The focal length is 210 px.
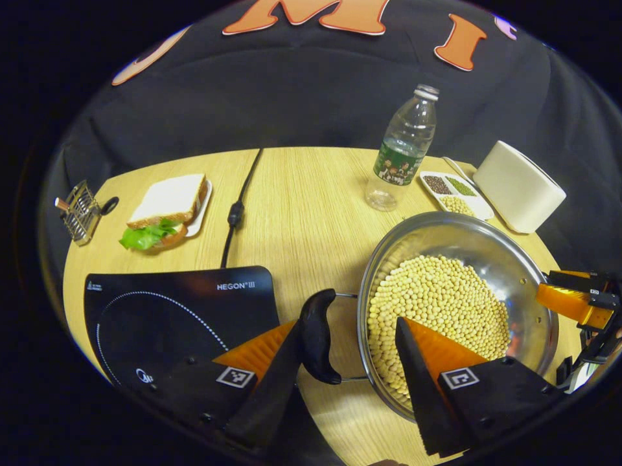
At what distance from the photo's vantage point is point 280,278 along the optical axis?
0.203 meters

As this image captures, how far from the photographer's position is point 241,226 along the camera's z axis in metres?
0.246

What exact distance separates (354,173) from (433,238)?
0.202m

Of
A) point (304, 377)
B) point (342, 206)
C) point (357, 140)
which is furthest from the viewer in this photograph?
point (357, 140)

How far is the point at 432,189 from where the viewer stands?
0.311 meters

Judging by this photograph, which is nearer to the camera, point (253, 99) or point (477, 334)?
point (477, 334)

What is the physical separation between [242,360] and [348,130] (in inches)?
20.83

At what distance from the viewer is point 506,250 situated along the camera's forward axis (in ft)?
0.534

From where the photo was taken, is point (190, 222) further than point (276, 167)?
No

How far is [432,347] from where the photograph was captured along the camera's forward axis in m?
0.084

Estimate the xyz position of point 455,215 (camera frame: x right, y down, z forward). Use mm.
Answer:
(154, -22, 183)

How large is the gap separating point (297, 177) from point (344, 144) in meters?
0.242

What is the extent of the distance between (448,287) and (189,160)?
0.506m

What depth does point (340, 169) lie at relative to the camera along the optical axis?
1.141 ft

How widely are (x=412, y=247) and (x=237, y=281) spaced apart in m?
0.169

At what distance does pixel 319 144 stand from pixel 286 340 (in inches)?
19.22

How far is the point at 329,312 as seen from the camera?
18.2 cm

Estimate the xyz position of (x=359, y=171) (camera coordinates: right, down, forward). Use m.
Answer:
(0.085, -0.128, 0.350)

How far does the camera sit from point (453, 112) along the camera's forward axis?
1.144 feet

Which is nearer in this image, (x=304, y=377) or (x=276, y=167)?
(x=304, y=377)

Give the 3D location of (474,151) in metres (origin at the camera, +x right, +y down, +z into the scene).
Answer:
(0.457, -0.281, 0.416)

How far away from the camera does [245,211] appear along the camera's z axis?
0.263 metres

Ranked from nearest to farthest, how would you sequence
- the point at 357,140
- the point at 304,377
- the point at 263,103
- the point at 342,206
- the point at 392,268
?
1. the point at 304,377
2. the point at 392,268
3. the point at 342,206
4. the point at 263,103
5. the point at 357,140
